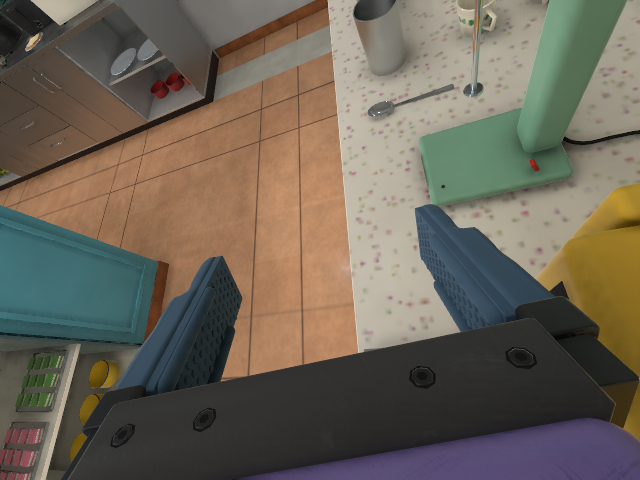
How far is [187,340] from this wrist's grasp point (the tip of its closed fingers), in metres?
0.073

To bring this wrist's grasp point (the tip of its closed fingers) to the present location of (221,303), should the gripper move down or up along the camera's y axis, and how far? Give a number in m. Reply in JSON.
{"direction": "down", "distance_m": 0.021}

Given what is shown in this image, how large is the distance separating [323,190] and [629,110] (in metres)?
1.344

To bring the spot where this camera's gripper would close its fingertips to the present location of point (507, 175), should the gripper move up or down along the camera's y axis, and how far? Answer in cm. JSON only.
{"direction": "up", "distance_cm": 11.8}

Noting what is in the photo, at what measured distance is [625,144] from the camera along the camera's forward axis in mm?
492

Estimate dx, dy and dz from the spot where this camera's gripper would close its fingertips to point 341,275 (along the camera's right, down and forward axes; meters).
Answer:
(0.106, 0.169, 1.368)

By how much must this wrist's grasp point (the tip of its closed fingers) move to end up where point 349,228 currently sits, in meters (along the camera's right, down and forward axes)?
(0.060, -0.032, 0.476)

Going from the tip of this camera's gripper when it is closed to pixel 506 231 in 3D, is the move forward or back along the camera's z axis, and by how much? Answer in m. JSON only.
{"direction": "forward", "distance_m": 0.360}

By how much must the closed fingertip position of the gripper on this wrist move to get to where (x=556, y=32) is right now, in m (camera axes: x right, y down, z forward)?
(0.265, -0.242, 0.190)

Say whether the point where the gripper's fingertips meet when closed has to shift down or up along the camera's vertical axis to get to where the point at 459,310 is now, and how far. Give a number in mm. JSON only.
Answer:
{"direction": "down", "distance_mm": 17}

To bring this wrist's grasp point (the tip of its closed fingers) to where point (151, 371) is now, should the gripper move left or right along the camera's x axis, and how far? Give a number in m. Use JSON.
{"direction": "left", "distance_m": 0.051}

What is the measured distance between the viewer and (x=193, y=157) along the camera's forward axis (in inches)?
92.36

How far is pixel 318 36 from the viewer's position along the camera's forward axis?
7.531 ft

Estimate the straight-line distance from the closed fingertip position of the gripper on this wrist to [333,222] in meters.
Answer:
1.504

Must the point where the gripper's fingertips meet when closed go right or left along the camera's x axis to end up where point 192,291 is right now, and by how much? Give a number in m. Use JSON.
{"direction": "left", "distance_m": 0.054}

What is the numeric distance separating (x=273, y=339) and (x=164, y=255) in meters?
1.057

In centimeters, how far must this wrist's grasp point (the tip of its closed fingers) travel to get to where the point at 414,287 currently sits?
42.5

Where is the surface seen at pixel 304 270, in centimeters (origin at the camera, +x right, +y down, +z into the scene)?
(-8.2, 16.1, 161.3)

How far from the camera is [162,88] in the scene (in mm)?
2575
